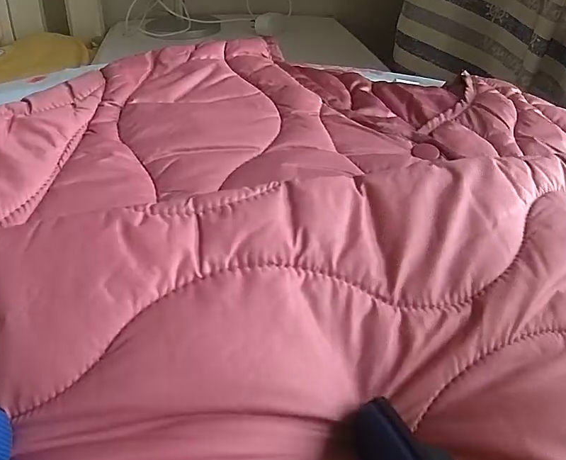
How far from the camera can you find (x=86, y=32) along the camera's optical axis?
0.834 meters

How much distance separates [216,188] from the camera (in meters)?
0.174

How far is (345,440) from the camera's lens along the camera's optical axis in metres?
0.105

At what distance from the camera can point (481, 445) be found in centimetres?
10.1

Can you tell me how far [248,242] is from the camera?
12.9cm

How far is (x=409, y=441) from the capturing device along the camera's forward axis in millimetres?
87

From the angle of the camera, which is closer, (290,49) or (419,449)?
(419,449)

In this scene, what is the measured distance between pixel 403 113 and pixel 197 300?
197mm

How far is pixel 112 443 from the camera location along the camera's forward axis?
93mm

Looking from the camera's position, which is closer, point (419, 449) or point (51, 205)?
point (419, 449)

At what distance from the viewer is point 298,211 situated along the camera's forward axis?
139 mm

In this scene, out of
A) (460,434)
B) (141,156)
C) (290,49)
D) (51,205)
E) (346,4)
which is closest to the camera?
(460,434)

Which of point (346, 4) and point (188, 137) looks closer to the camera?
point (188, 137)

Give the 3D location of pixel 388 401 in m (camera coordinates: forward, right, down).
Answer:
(0.114, 0.031, 0.046)

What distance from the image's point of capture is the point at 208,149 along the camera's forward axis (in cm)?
19.1

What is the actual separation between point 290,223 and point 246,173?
55 millimetres

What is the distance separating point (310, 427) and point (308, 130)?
0.150 m

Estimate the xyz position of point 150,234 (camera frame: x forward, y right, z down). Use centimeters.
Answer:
(12.5, -3.9, 0.1)

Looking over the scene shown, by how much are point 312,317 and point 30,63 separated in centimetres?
81.7

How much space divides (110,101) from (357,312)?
0.540ft

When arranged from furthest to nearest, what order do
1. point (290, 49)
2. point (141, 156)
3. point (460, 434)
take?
point (290, 49), point (141, 156), point (460, 434)

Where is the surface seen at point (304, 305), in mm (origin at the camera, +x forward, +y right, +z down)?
(122, 6, 21)

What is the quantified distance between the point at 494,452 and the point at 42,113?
0.763ft
